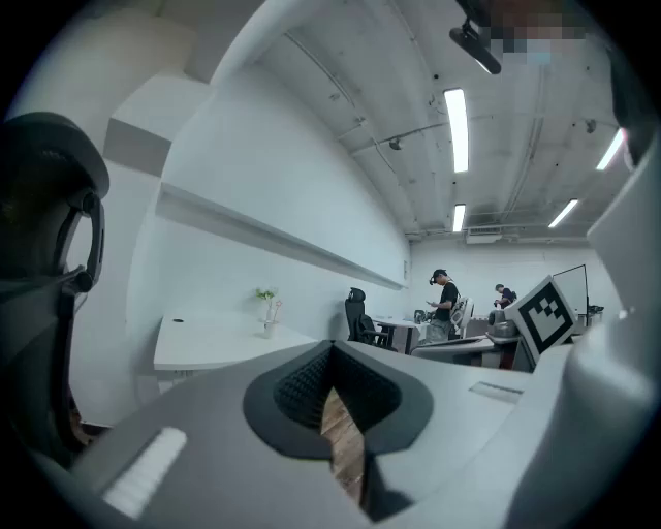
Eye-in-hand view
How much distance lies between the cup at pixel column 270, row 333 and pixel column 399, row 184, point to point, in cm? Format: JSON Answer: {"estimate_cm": 283.2}
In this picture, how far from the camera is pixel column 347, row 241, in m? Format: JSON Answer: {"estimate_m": 1.861}
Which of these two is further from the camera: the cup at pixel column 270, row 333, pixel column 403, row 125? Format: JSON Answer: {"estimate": "pixel column 403, row 125"}
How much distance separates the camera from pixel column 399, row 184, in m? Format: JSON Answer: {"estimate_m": 2.405}
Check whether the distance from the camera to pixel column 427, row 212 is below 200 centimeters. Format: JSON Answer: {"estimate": false}
